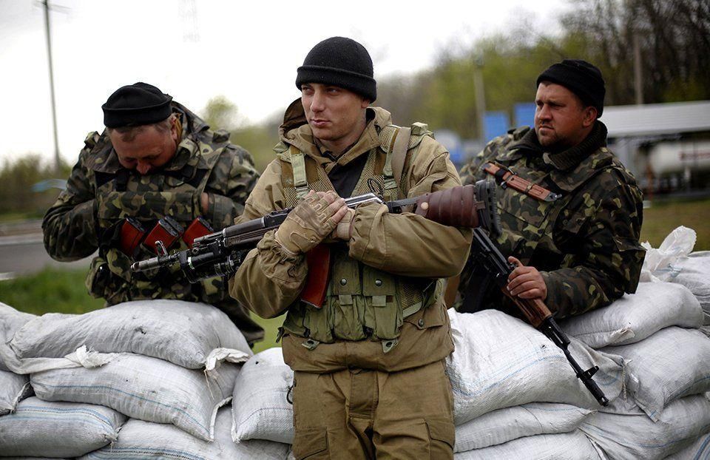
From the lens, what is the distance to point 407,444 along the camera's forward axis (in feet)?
8.30

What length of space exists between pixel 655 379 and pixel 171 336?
2.44m

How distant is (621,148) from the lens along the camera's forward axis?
60.1 feet

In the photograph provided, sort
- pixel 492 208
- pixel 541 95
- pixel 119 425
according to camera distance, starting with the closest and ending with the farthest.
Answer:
pixel 492 208
pixel 119 425
pixel 541 95

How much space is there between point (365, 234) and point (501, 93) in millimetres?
42706

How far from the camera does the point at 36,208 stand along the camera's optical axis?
13164 millimetres

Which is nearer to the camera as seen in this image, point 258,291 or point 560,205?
point 258,291

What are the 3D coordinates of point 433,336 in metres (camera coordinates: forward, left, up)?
(2.75, -0.33, -0.45)

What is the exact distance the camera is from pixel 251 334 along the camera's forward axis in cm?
407

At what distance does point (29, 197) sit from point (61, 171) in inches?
63.2

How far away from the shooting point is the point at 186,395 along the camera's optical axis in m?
3.04

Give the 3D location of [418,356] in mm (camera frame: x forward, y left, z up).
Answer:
(2678, -259, -520)

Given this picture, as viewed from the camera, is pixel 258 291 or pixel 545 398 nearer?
pixel 258 291

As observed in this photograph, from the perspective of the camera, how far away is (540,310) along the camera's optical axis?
130 inches

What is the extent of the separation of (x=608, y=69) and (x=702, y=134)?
5114 mm

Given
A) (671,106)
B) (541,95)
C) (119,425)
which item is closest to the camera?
(119,425)

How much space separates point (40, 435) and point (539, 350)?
7.75 ft

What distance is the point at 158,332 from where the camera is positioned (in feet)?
10.5

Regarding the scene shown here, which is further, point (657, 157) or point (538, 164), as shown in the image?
point (657, 157)

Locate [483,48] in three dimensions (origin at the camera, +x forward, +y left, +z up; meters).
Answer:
(46.50, -9.13, 12.92)

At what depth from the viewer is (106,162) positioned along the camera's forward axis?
3.63m

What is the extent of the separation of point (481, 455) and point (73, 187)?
2.68m

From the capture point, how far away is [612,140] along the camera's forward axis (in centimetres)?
1584
